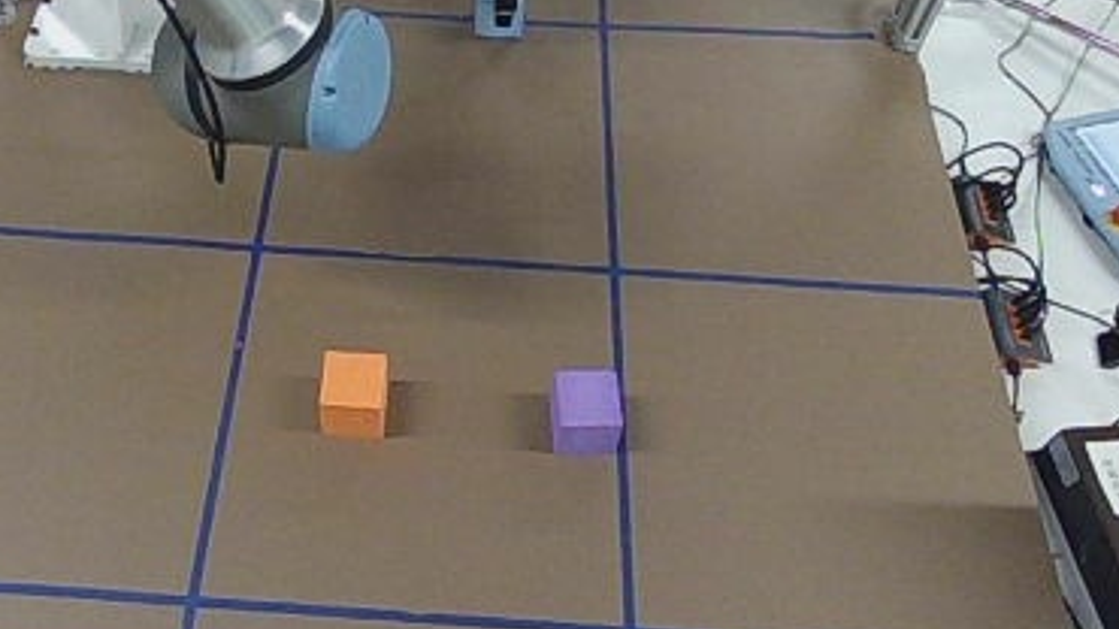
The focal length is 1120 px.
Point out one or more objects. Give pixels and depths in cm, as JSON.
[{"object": "orange circuit board", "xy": [1017, 316], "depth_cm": 127.7}]
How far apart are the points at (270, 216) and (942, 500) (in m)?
0.76
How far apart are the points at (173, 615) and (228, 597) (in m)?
0.05
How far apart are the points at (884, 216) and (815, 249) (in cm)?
10.0
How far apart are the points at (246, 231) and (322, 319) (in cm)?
14.9
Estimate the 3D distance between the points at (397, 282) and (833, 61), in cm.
65.0
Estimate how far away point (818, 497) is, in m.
1.08
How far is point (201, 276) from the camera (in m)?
1.23
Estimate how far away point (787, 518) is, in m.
1.06
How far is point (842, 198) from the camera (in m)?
1.30
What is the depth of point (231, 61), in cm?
86.2
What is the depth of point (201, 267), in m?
1.23
